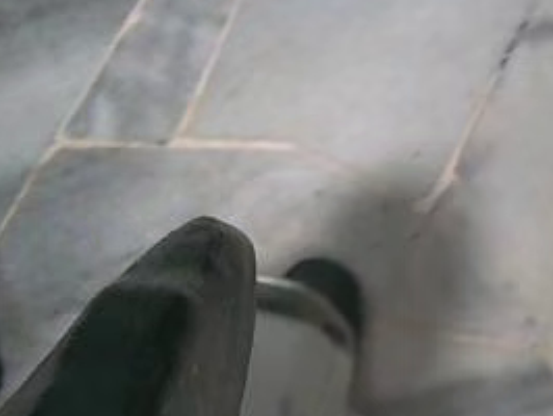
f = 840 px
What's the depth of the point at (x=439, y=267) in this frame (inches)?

24.2 in.

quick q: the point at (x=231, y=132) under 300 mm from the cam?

Nope.

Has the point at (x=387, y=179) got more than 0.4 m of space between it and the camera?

Yep.

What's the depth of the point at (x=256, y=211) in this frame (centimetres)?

62.9 cm.

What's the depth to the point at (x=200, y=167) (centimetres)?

63.3 cm.

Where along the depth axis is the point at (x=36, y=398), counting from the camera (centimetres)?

6.7 cm.

